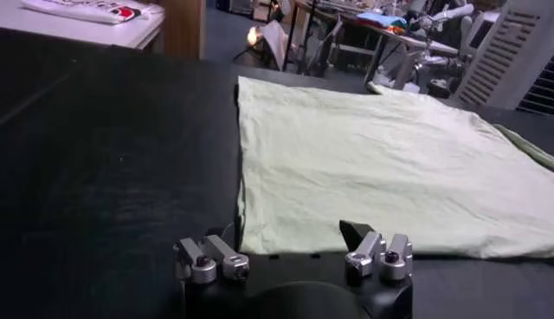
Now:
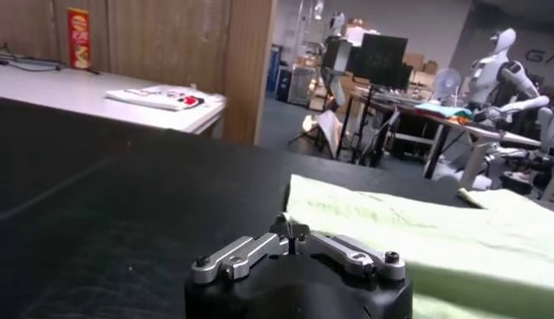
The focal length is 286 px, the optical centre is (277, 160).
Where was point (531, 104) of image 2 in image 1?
[458, 12]
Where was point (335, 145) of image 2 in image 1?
[281, 58]
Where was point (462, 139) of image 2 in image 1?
[399, 49]
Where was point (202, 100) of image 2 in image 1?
[139, 12]
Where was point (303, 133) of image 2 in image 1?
[248, 47]
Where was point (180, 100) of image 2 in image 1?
[114, 11]
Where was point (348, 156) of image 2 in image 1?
[294, 70]
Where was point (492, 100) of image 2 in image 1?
[427, 8]
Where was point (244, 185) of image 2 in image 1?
[199, 94]
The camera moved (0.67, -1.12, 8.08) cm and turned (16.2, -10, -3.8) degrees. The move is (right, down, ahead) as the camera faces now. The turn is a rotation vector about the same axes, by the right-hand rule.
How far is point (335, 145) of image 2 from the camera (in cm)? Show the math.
Match in image 1: (281, 58)
Lens distortion: small
With the camera's turn undone = (281, 58) rotated by (-16.2, 10, 3.8) degrees = (334, 144)
Parallax in x = 334 - 335 = -1 px, too small to triangulate
Depth by eye ≈ 321.7 cm
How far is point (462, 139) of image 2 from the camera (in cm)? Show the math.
Match in image 1: (399, 49)
Lens distortion: small
With the camera's turn undone = (399, 49) rotated by (-16.2, 10, 3.8) degrees = (458, 139)
Parallax in x = 458 - 462 = -4 px, too small to triangulate
Depth by eye ≈ 321.0 cm
